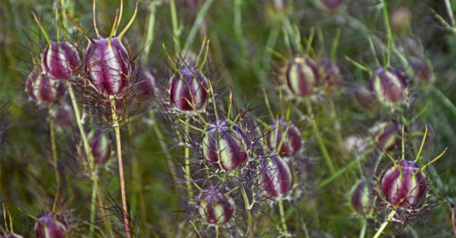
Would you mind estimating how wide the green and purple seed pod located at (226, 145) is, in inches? To fit around the green and purple seed pod located at (226, 145), the fingers should spread 0.8in.
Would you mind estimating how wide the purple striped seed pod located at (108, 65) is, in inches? To fit around the purple striped seed pod located at (108, 65), the fingers should spread 0.8in.
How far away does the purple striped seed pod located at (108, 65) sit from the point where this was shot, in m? The purple striped seed pod located at (108, 65) is at a depth of 0.286m.
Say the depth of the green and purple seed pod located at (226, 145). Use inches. The green and purple seed pod located at (226, 145) lies at roughly 10.9in from the camera.
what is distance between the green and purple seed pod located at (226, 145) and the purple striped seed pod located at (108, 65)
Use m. In the real scene, the green and purple seed pod located at (226, 145) and the purple striped seed pod located at (108, 65) are separated by 0.062m, point to point.
